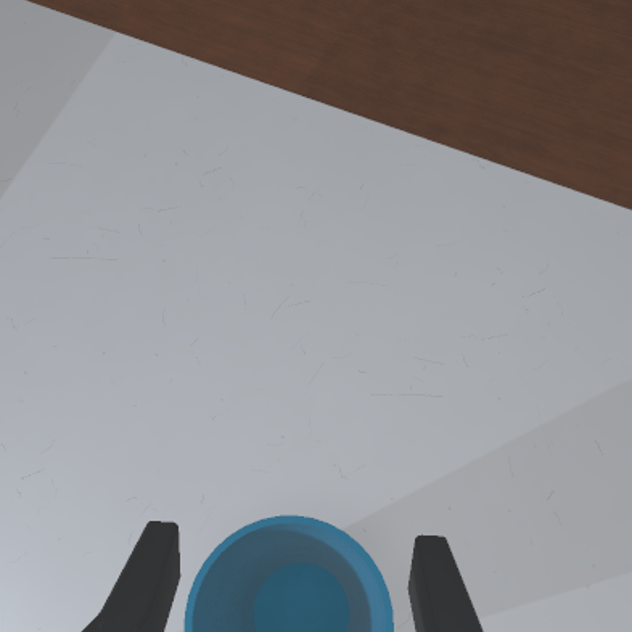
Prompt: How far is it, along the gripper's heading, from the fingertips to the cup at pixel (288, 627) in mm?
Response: 126 millimeters

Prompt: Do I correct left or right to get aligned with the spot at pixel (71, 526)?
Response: Left

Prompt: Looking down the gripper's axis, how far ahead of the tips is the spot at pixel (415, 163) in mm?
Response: 313 millimeters

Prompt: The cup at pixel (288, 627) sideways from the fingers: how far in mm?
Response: Left 9 millimeters

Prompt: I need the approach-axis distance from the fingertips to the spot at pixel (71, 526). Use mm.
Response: 164 millimeters

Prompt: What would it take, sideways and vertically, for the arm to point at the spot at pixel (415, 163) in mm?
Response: Right 67 millimeters / up 61 millimeters

